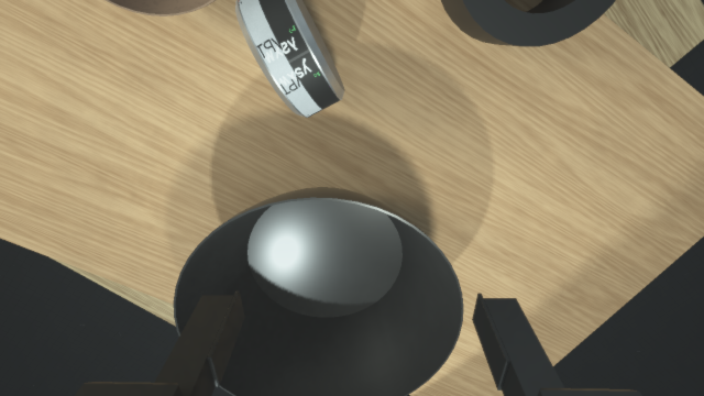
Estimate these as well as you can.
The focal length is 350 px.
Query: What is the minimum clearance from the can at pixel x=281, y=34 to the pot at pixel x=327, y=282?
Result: 5.1cm
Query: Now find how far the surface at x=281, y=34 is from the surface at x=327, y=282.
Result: 24.9cm
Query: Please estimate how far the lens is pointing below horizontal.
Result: 65°
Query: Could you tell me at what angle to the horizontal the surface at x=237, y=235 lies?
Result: 68°
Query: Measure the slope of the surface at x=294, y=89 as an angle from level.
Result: 27°
